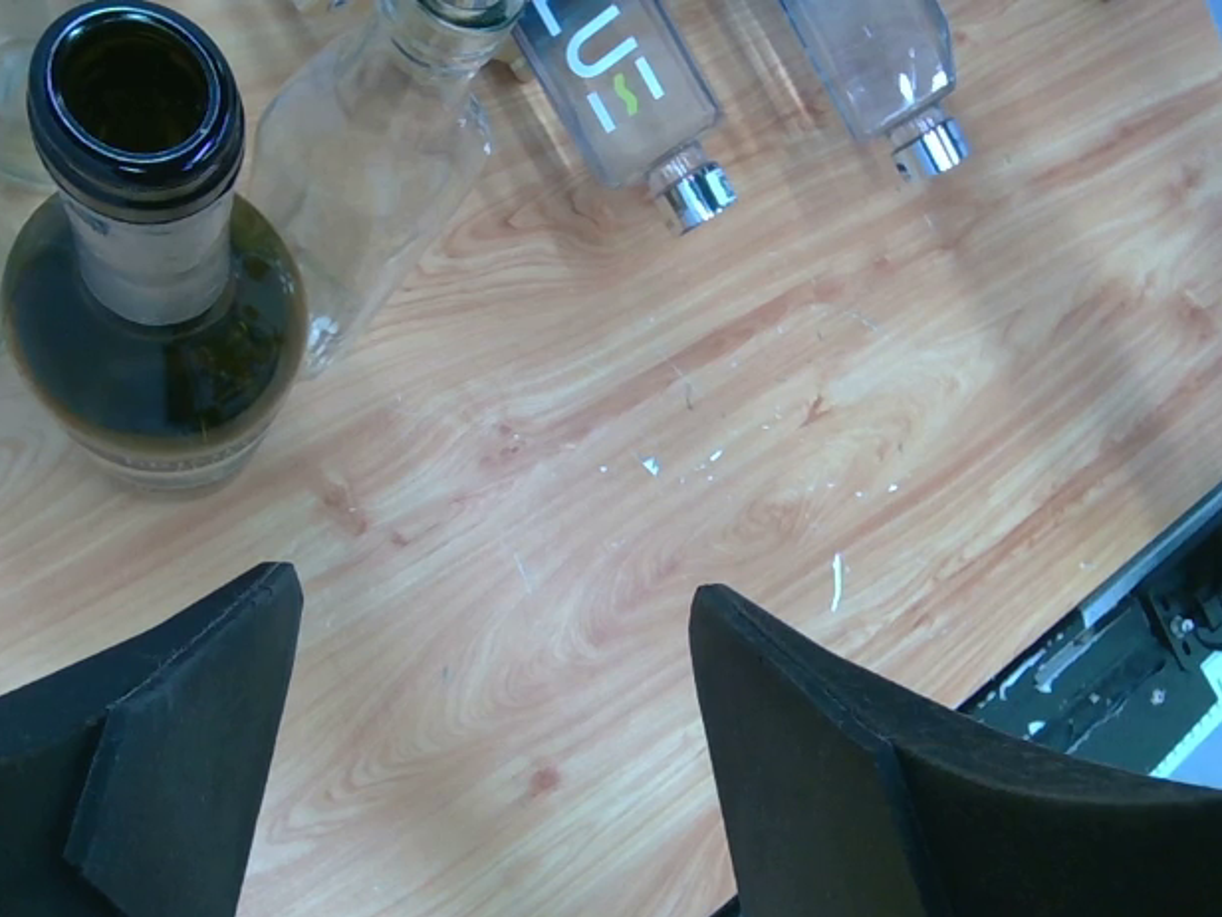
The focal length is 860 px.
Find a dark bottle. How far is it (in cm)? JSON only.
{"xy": [149, 286], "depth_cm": 15.5}
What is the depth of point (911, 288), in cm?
53.7
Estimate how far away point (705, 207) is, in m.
0.391
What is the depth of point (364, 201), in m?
0.230
